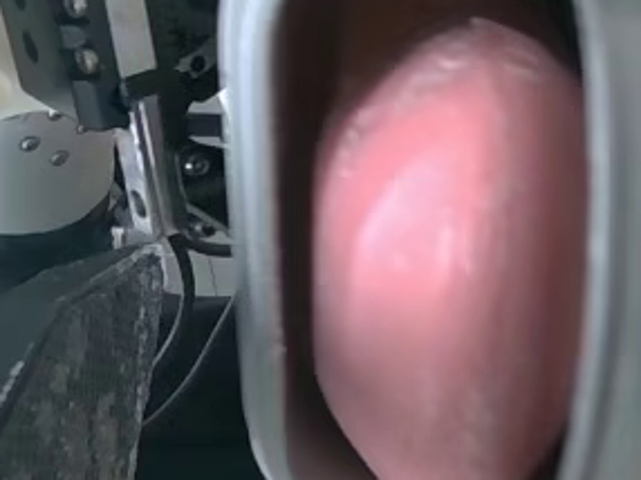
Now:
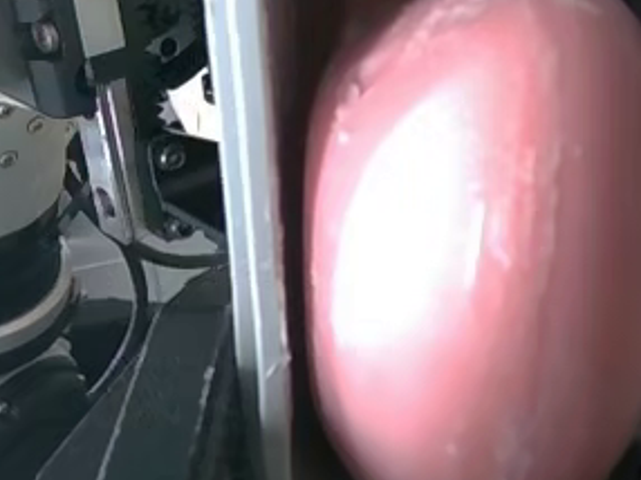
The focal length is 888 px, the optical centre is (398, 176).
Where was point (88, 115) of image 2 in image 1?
[124, 127]
